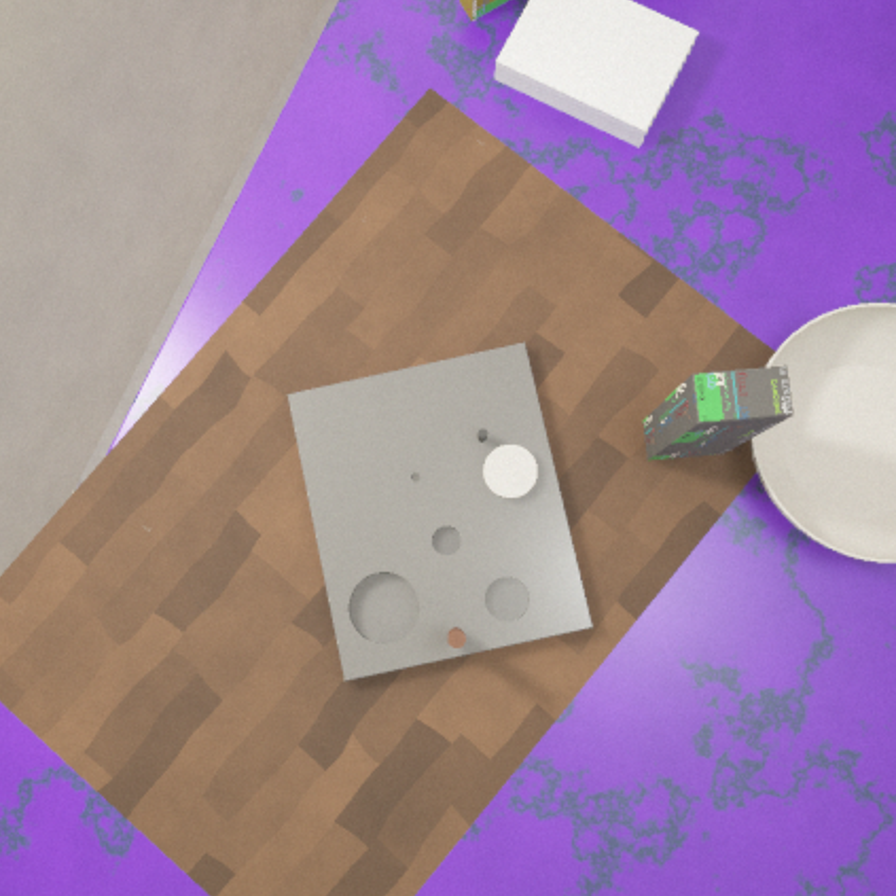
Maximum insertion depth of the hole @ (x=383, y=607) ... 0.01 metres
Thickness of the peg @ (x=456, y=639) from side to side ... 0.01 metres
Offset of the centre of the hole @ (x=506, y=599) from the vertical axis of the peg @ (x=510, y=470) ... 0.09 metres
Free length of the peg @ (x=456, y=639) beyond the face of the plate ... 0.06 metres
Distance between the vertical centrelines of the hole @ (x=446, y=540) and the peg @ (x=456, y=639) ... 0.06 metres
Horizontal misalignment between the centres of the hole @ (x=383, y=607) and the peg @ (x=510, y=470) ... 0.13 metres
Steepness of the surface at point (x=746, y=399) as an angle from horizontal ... 0 degrees
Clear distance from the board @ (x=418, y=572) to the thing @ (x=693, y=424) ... 0.07 metres
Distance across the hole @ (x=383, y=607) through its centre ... 0.05 metres
